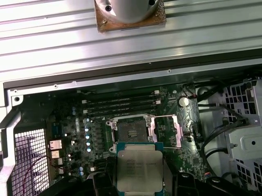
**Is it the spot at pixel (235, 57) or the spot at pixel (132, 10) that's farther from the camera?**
The spot at pixel (132, 10)

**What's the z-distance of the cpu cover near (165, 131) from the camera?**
33.5 centimeters

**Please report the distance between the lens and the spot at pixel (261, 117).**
25.5 centimeters

